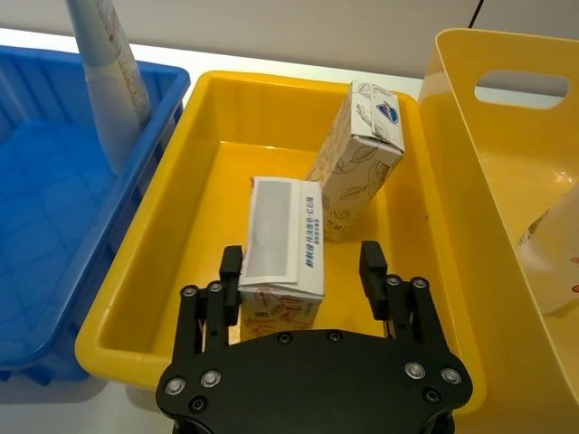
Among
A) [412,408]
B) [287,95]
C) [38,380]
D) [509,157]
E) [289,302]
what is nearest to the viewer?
[412,408]

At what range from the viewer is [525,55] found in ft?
0.898

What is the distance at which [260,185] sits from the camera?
164mm

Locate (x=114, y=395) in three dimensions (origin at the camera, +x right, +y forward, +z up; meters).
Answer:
(-0.100, 0.199, -0.102)

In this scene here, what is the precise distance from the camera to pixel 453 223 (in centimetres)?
20.0

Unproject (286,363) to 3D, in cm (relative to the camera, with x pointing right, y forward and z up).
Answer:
(-0.1, 11.0, -4.6)

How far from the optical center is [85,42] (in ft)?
0.651

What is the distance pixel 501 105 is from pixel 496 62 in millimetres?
49

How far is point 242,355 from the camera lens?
113 mm

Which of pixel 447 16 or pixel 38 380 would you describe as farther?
pixel 447 16

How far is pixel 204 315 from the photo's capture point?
0.457 feet

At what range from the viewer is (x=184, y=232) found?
0.252 metres

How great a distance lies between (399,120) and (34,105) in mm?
315

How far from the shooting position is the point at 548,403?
12.2 cm

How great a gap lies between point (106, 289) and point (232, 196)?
0.143 m

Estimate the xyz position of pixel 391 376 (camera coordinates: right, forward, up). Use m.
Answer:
(0.030, 0.106, -0.048)

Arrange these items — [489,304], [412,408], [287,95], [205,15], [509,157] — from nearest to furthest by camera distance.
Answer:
1. [412,408]
2. [489,304]
3. [287,95]
4. [509,157]
5. [205,15]

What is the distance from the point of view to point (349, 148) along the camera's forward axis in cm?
20.0

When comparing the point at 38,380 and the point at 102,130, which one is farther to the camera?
the point at 102,130

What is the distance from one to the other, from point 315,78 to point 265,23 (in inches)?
3.31

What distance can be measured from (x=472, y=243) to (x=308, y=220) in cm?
8.8

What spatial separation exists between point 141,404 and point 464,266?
0.192 metres

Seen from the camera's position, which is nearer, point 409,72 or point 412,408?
point 412,408
